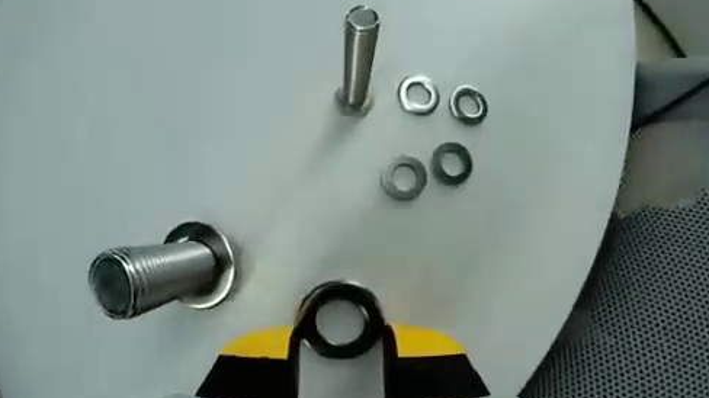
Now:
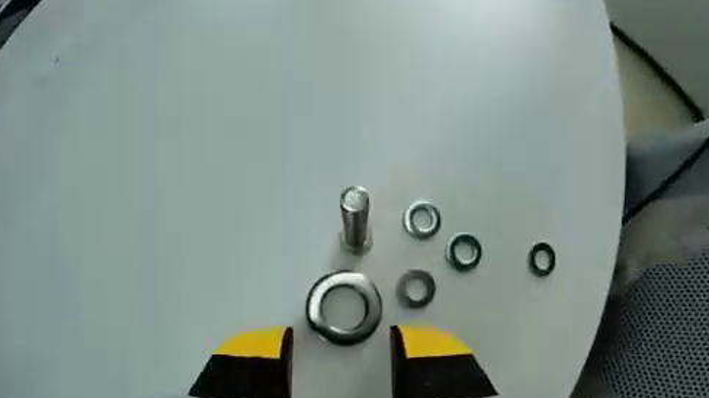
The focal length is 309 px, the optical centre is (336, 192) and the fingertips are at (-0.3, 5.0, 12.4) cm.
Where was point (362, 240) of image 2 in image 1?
[362, 97]
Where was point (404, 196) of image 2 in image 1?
[402, 71]
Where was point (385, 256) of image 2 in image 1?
[379, 134]
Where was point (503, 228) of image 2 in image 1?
[506, 120]
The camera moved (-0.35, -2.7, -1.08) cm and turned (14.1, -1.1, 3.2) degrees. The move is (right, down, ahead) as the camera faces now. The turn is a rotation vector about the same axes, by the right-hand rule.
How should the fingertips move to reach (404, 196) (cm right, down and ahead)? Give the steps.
Same point in image 1: (402, 71)
Lens distortion: too large to triangulate
Depth by eye ≈ 16.1 cm
Right of the camera = (x - centre x) × depth / focal length = (404 - 336) × 16.1 / 309 = 3.5 cm
Down from the camera = (y - centre y) × depth / focal length = (196 - 192) × 16.1 / 309 = 0.2 cm
From the fingertips = (right, down, depth) - fingertips = (3.5, 0.2, 16.1) - (-0.3, 5.0, 12.4) = (3.8, -4.8, 3.7) cm
If I closed now, would that point be between the fingertips? no
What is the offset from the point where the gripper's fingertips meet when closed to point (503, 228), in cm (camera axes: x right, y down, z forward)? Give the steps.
Same point in image 1: (506, 120)
Lens distortion: too large to triangulate
Depth by eye ≈ 15.1 cm
Right of the camera ≈ 9.1 cm
Down from the camera ≈ 2.0 cm
From the fingertips = (right, down, depth) - fingertips = (9.1, 2.0, 15.1) - (-0.3, 5.0, 12.4) = (9.4, -3.0, 2.7) cm
If I closed now, would that point be between the fingertips? no
